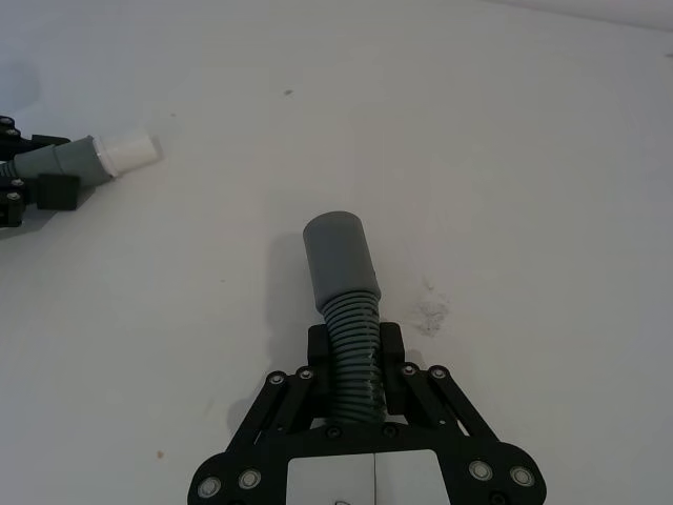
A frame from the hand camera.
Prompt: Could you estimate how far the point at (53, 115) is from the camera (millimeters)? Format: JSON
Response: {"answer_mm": 264}

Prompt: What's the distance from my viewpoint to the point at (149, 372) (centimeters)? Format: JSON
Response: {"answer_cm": 19.0}

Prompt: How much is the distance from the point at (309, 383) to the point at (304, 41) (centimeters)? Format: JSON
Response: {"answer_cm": 23.5}

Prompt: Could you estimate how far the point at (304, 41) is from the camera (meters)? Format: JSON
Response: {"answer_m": 0.281}

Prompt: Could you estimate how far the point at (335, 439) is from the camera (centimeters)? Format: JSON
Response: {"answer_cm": 11.5}

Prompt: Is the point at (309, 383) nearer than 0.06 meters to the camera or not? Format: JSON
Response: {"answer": false}

